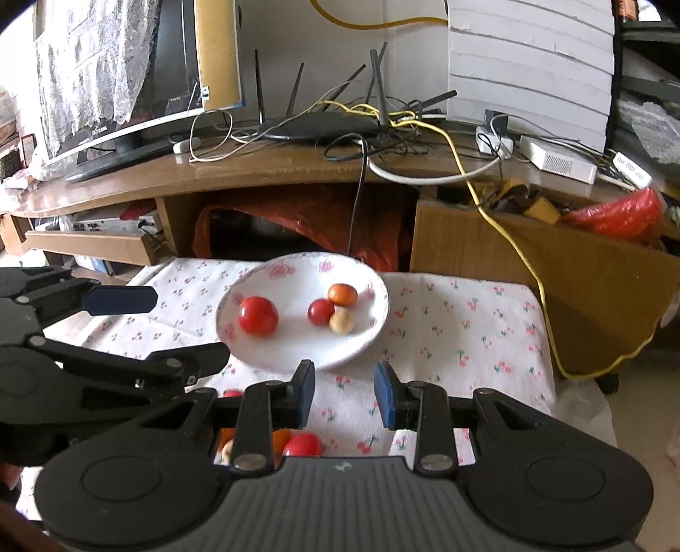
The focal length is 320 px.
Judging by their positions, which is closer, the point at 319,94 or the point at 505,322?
the point at 505,322

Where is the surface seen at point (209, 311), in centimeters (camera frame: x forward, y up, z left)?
(36.3, -1.9, 16.3)

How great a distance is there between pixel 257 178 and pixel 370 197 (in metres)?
0.24

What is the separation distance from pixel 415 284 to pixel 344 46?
0.57 metres

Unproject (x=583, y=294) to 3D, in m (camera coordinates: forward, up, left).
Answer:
(0.322, 0.002, -0.310)

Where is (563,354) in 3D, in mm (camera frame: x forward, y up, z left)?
(375, -87, -323)

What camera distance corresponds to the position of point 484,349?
0.29m

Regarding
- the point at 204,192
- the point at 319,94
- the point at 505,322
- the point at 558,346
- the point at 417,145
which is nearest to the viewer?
the point at 505,322

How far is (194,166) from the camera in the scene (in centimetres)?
43.3

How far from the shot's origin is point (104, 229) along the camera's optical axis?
497 millimetres

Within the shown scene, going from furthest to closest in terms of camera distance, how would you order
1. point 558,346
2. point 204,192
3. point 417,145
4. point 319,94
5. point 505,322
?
point 319,94 > point 204,192 > point 417,145 > point 558,346 > point 505,322

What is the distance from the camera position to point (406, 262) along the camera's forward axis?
1.788 feet

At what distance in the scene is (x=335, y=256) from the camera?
373mm

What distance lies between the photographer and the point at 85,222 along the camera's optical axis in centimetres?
50.5

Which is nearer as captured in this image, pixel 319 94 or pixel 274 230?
pixel 274 230

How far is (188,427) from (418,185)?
0.33 meters

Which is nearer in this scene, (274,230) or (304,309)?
(304,309)

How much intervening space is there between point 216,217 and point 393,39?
0.53 m

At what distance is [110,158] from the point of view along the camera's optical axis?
2.119 ft

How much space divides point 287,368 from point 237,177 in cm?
25.4

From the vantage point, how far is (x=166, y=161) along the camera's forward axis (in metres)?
0.51

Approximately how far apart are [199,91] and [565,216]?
64.9 cm

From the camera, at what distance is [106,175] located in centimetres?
53.7
